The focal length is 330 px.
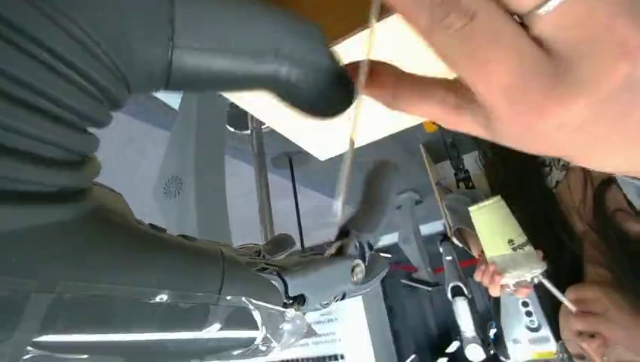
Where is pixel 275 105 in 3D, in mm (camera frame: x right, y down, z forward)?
(-64, -110, 467)

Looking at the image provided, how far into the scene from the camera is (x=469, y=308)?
1.674 metres

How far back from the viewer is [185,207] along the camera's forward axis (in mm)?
1182

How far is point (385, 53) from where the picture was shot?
0.417 metres

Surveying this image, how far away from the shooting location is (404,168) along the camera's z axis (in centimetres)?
307.1

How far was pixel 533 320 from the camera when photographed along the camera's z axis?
1468mm

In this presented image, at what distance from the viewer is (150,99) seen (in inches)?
59.87

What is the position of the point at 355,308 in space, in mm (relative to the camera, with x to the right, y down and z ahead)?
(571, 2050, 5306)

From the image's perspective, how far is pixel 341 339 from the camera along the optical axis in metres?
5.234

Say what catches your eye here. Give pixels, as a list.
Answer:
- card (353, 121)

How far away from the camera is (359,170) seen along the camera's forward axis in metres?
2.890
